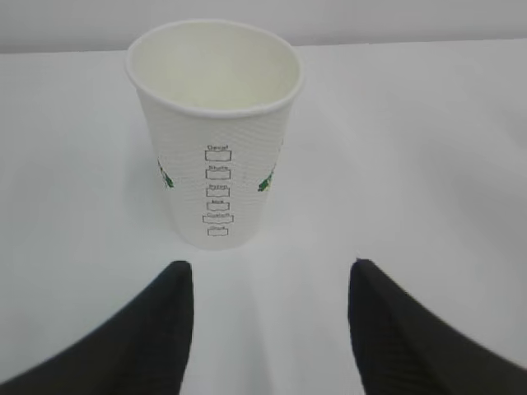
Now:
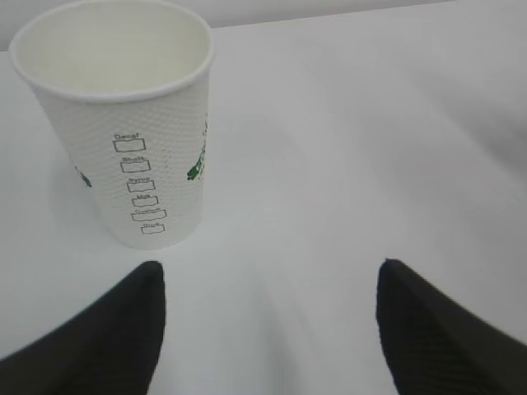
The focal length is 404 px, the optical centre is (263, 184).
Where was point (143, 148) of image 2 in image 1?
[229, 159]
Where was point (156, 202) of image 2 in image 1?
[227, 208]
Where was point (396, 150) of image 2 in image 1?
[454, 183]
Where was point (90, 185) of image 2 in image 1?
[171, 186]
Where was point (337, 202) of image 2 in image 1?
[391, 228]
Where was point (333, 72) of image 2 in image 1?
[396, 99]
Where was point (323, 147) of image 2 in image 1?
[380, 172]
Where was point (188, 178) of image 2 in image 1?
[259, 189]
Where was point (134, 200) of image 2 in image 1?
[209, 204]
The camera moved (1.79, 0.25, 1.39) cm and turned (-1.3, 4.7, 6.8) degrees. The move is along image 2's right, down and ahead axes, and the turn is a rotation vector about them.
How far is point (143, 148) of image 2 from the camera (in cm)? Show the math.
Match in image 1: (229, 159)
Lens distortion: small
Corrected for the turn = (229, 159) rotated by (1.3, -4.7, -6.8) degrees = (192, 156)
Shift in x = 192 - 143 = 49 px
Pixels from centre = 192 - 263 = -71 px
Depth = (focal length * move right - pixels from centre * move ahead) / shift = (404 * 1.79 - (-71) * 1.39) / 49 = (723.16 - (-98.69)) / 49 = 821.85 / 49 = 16.8 cm
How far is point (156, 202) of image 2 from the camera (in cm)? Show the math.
Match in image 1: (227, 208)
Lens distortion: small
Corrected for the turn = (227, 208) rotated by (1.3, -4.7, -6.8) degrees = (196, 205)
Shift in x = 196 - 156 = 40 px
Pixels from centre = 196 - 263 = -67 px
Depth = (focal length * move right - pixels from centre * move ahead) / shift = (404 * 1.79 - (-67) * 1.39) / 40 = (723.16 - (-93.13)) / 40 = 816.29 / 40 = 20.4 cm
